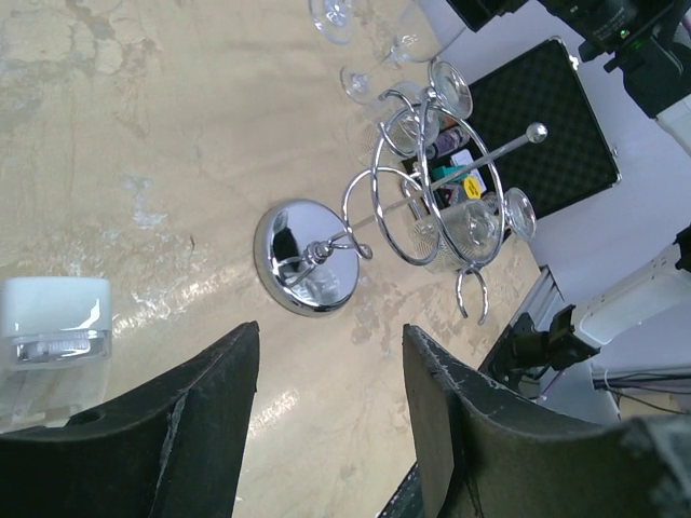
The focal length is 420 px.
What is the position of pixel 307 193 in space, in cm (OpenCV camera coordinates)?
(-5.9, -9.0, 55.3)

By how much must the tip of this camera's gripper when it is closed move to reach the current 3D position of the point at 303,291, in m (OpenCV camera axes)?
(-0.048, 0.009, 0.337)

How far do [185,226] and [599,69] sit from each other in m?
0.79

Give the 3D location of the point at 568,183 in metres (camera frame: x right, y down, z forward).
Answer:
(0.421, -0.153, 0.815)

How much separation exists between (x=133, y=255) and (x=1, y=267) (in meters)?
0.10

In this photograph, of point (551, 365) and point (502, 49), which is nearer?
point (551, 365)

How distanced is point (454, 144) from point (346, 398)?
1.638ft

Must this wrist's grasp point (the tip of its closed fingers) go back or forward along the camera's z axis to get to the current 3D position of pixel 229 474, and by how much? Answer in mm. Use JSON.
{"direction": "back", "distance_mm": 39}

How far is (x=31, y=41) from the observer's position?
1.238 ft

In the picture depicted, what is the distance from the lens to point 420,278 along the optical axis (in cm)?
66.8

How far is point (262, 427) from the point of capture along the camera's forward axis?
42.8 cm

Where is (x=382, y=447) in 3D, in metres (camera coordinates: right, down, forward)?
(0.038, 0.232, 0.526)

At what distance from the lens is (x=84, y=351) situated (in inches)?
6.93

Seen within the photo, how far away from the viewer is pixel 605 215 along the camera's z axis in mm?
874

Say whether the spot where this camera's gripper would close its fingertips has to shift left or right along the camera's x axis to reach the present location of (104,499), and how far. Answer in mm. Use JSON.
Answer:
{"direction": "left", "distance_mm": 25}

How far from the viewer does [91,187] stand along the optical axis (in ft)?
1.24

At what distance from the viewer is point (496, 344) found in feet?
2.52

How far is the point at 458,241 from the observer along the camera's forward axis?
0.43 metres

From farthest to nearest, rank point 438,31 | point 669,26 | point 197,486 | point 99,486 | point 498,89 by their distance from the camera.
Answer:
point 438,31, point 498,89, point 669,26, point 197,486, point 99,486

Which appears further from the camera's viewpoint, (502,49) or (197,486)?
(502,49)

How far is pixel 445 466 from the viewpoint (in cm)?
8.4

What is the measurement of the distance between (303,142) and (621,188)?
25.97 inches

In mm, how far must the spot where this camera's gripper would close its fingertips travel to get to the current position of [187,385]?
65

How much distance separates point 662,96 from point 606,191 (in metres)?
0.50

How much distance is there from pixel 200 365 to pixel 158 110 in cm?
42.4

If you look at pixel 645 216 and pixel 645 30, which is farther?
pixel 645 216

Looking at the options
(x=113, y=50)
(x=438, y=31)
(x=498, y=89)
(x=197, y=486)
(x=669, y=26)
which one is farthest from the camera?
(x=438, y=31)
